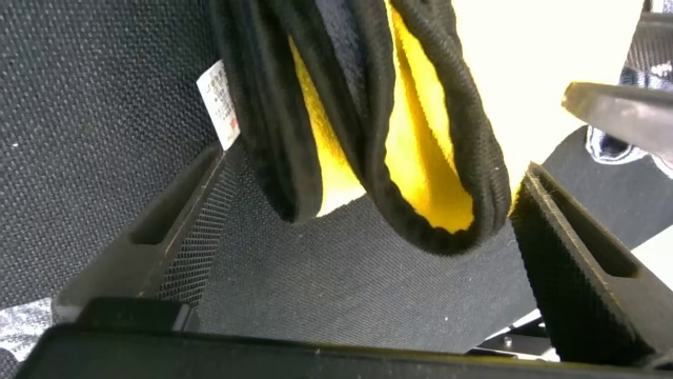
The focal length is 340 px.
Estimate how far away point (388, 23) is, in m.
0.089
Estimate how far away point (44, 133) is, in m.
0.092
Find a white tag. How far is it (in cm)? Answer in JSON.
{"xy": [211, 83], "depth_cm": 10.2}
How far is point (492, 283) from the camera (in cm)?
28.0
